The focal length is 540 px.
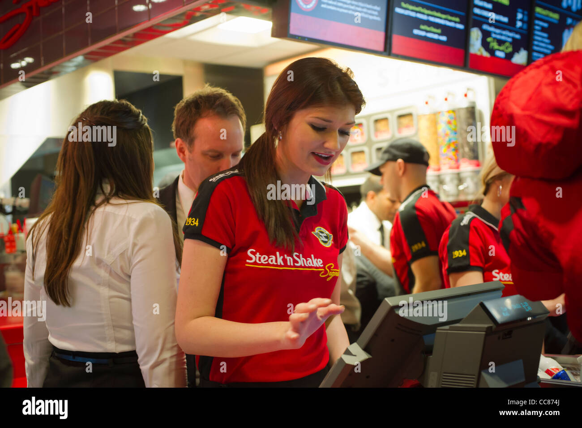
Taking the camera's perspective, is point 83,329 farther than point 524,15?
No

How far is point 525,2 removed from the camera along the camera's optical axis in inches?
165

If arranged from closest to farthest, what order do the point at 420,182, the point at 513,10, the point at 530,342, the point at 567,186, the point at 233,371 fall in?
1. the point at 567,186
2. the point at 530,342
3. the point at 233,371
4. the point at 420,182
5. the point at 513,10

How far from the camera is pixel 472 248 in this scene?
2588 mm

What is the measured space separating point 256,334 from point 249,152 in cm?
59

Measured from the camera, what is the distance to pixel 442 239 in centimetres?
280

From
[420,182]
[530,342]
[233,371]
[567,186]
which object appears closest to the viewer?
[567,186]

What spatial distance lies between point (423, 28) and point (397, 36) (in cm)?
25

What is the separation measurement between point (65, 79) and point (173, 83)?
109 cm

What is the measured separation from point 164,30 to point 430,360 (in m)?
2.76

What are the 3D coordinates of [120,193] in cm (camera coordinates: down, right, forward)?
(-6, -54, 173)

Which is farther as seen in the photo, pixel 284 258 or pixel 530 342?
pixel 284 258

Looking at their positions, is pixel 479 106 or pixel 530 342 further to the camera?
pixel 479 106

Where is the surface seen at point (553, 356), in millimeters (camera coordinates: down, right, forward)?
(536, 987, 2035)

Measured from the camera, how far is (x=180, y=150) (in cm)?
237

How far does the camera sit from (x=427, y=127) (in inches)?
166

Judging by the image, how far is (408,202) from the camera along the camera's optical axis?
10.5 ft

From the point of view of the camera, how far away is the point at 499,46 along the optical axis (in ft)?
13.2

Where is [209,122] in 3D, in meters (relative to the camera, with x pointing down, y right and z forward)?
(-0.38, -0.34, 2.24)

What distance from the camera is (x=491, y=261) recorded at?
2576 mm

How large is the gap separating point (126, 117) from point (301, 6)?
1.55 metres

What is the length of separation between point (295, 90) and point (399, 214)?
175 cm

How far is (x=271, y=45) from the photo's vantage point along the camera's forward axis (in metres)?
5.29
